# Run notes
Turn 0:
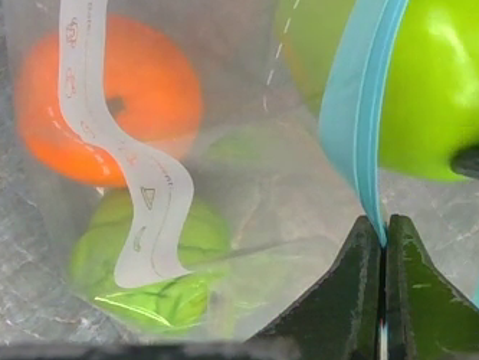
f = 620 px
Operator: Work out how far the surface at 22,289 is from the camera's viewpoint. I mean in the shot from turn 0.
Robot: Somewhere near 33.3 cm.
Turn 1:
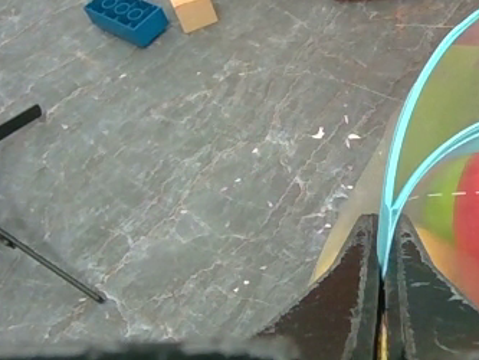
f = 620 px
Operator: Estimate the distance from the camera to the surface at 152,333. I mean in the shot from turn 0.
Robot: Approximately 34.1 cm.
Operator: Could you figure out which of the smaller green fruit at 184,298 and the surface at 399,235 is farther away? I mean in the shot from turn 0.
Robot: That's the smaller green fruit at 184,298.
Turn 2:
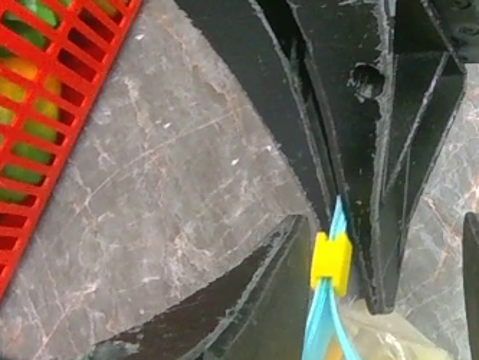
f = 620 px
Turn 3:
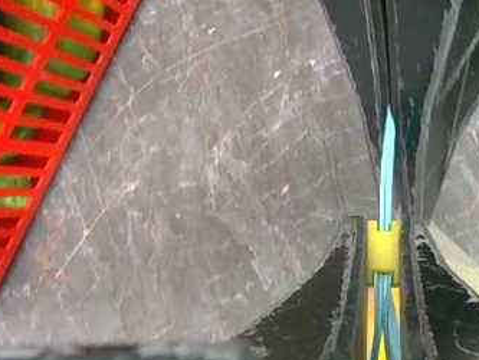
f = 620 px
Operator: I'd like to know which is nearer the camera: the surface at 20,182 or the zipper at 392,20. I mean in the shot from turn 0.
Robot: The zipper at 392,20 is closest.
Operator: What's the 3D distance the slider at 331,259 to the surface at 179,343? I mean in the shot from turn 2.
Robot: That's roughly 7.7 cm.
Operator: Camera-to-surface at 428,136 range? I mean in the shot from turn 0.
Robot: Approximately 14.4 cm.
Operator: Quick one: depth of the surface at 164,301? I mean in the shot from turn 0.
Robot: Its depth is about 33.3 cm.
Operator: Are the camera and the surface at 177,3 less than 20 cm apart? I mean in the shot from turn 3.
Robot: Nope.
